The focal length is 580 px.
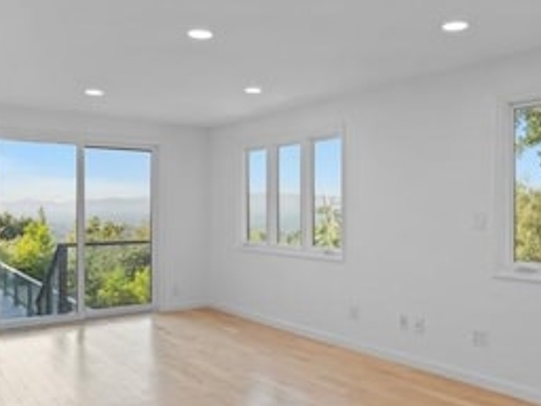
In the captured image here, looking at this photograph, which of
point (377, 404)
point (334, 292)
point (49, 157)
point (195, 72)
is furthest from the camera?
point (49, 157)

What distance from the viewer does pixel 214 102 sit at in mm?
6022

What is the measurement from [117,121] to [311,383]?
421 cm

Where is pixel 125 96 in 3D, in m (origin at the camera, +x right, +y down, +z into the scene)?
(-1.37, -1.03, 5.73)

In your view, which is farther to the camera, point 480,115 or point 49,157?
point 49,157

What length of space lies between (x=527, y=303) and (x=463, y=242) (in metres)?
0.67

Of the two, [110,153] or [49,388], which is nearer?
[49,388]

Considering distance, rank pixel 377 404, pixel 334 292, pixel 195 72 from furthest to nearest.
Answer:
pixel 334 292
pixel 195 72
pixel 377 404

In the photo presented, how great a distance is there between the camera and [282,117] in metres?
6.49

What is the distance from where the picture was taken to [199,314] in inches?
288

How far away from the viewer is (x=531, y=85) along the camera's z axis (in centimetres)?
397

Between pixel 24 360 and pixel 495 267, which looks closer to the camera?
pixel 495 267

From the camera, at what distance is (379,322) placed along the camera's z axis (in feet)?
17.0

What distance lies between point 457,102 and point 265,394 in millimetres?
2657

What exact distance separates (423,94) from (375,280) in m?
1.71

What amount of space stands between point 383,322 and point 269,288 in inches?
73.5

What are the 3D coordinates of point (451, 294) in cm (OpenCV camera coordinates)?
(145, 73, 451)

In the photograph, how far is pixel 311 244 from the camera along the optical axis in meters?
6.17

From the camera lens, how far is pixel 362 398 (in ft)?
13.2

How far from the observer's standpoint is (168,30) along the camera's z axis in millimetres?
3669

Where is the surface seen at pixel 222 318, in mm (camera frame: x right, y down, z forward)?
(-541, 1388, 7029)

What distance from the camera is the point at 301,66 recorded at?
14.8 feet

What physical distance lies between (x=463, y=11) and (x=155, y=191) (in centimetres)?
510
